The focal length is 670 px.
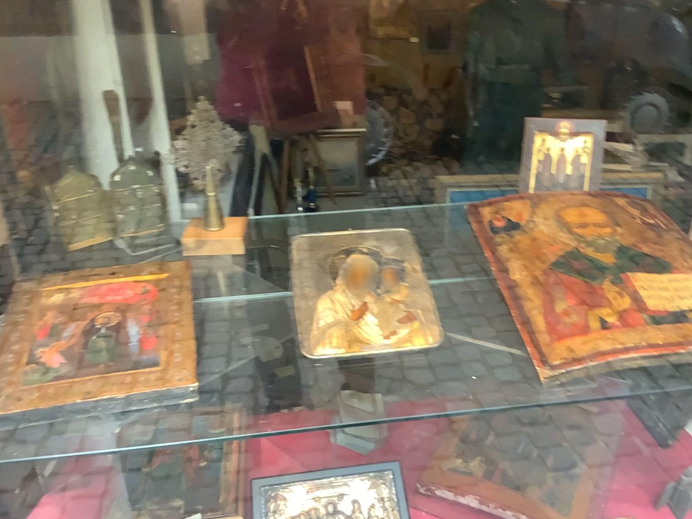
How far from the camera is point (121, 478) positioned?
1.04m

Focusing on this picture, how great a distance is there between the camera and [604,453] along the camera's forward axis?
1.00m

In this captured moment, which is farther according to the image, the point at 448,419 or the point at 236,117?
the point at 448,419

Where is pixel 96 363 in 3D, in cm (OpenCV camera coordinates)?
(-35, 15, 93)

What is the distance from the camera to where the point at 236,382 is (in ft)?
2.92

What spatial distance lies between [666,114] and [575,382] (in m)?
0.39

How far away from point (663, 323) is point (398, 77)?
0.58 meters

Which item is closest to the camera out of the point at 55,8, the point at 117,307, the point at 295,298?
the point at 55,8

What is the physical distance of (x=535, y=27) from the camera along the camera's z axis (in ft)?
2.16

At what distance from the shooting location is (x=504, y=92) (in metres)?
0.69

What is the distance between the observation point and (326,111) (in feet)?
2.20

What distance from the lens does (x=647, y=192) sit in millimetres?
825

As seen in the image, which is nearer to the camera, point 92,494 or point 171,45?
point 171,45

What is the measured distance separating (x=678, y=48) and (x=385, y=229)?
357 mm

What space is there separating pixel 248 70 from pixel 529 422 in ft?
2.00

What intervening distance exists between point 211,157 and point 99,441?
419mm

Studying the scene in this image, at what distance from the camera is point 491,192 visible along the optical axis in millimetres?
774

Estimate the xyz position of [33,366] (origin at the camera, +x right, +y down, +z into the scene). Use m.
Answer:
(-0.43, 0.15, 0.92)

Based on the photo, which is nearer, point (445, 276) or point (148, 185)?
point (148, 185)

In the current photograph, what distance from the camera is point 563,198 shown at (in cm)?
77

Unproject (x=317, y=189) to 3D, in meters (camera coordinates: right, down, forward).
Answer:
(-0.03, -0.07, 0.71)

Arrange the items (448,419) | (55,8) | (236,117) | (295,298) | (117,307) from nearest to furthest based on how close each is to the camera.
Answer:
(55,8), (236,117), (295,298), (448,419), (117,307)

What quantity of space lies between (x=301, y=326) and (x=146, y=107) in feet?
1.04
